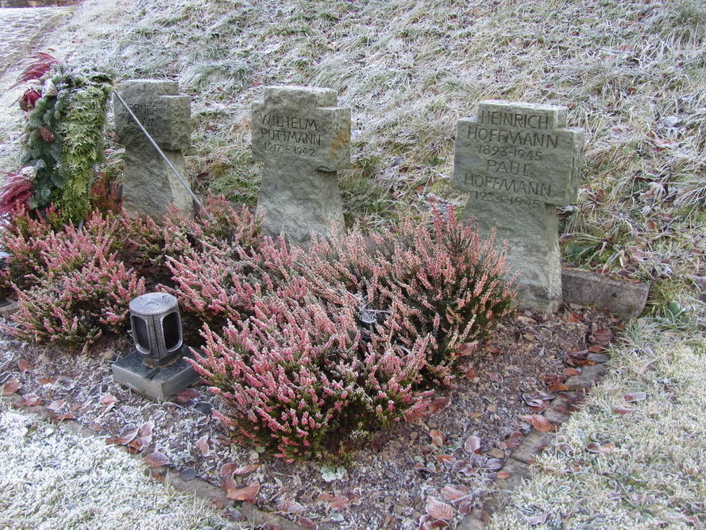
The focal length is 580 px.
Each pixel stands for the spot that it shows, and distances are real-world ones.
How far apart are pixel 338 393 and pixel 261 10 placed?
6.53 metres

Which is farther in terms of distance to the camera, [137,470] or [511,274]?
[511,274]

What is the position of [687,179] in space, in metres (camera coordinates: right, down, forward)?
(2.36, -0.60, 4.13)

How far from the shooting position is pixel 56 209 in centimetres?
459

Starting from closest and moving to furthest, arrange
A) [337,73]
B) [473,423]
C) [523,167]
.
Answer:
[473,423], [523,167], [337,73]

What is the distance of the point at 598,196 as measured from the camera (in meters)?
4.21

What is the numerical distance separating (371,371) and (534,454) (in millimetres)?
825

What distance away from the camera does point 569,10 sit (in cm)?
600

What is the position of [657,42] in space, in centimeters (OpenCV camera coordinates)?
(274, -200, 524)

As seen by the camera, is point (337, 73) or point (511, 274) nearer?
point (511, 274)

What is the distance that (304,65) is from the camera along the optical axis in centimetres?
656

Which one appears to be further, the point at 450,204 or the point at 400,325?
the point at 450,204

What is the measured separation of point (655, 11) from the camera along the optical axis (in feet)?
18.1

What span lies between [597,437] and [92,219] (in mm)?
3842

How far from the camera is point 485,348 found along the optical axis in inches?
134

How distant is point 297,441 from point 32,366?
6.38 ft

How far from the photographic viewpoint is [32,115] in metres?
4.34

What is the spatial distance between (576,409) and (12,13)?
12970 millimetres

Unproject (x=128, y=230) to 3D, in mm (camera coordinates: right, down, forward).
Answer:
(-1777, -276, 4574)

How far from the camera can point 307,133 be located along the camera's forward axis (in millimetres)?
4243

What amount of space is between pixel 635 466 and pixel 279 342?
170 cm

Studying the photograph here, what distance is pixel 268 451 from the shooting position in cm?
262

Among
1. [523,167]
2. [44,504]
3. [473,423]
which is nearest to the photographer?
[44,504]
